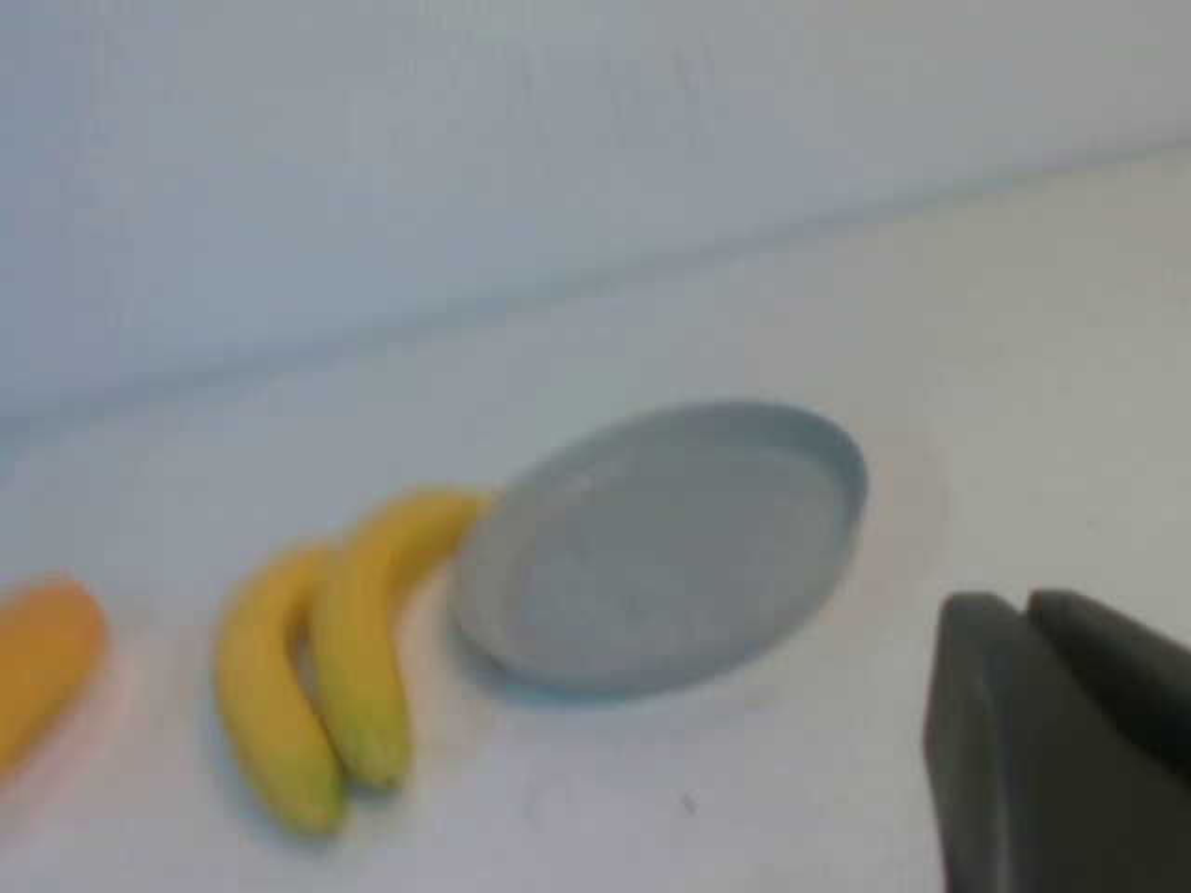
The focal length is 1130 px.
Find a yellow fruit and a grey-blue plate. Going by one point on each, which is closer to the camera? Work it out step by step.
Yellow fruit: at (369, 689), depth ~ 35.2 cm
Grey-blue plate: at (676, 540), depth ~ 41.4 cm
Comparison: 35.2 < 41.4
Answer: yellow fruit
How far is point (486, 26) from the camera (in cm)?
57.4
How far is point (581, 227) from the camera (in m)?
0.634
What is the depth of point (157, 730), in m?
0.411
